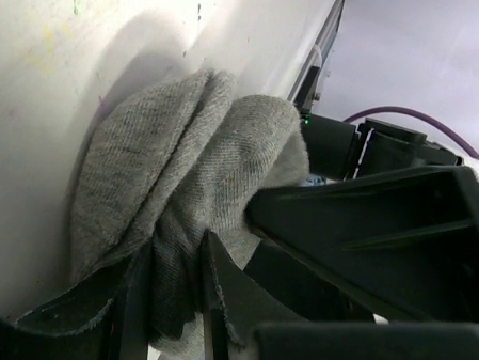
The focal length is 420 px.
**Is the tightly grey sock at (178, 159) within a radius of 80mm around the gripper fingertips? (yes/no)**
Yes.

